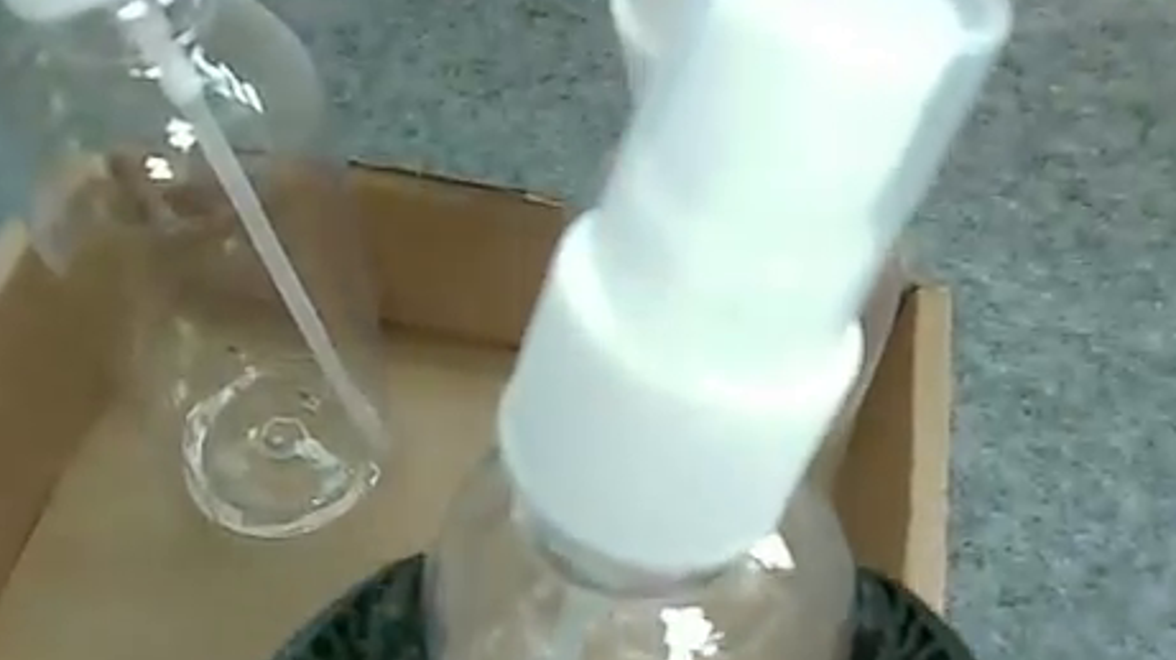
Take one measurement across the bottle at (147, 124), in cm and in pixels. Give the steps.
True size ≈ 3.5 cm
Opposite edges: (35, 165), (311, 65)
Size in the image = √((311 - 35)² + (165 - 65)²) = 294 px
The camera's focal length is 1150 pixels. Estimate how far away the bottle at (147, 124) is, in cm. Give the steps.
Depth = focal length · true size / size in the image = 1150 · 3.5 / 294 = 13.7 cm
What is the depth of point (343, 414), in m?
0.19
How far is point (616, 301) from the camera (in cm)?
7.0
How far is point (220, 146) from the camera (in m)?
0.14
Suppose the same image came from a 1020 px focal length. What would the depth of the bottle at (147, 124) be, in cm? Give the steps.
Depth = focal length · true size / size in the image = 1020 · 3.5 / 294 = 12.1 cm
